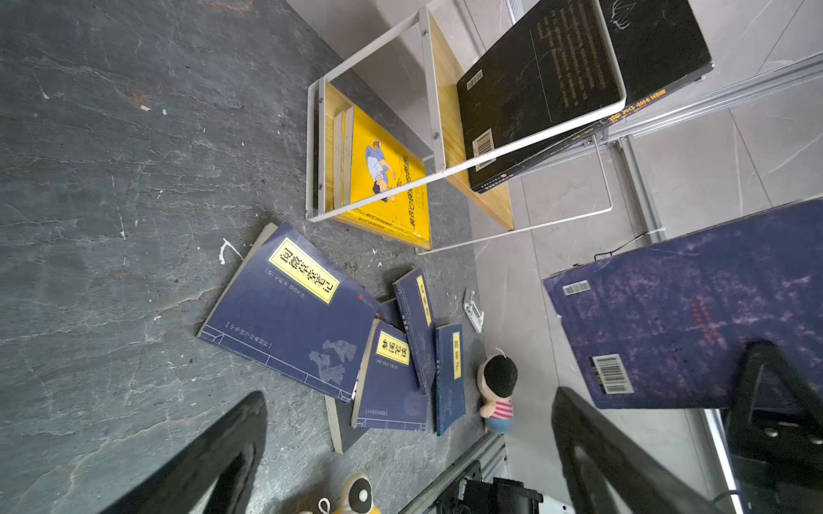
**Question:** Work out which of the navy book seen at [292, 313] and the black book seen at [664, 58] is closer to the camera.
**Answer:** black book

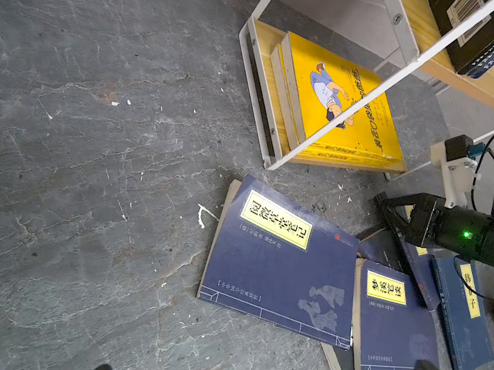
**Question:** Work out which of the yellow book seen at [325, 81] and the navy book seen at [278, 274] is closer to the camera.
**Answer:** navy book

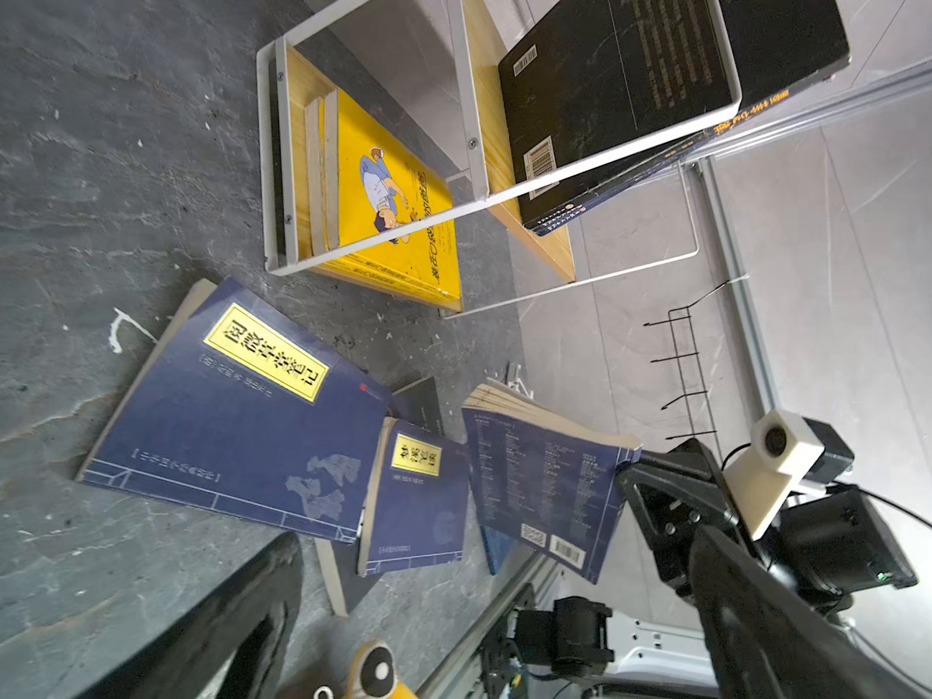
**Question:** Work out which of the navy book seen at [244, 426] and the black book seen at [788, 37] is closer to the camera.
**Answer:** black book

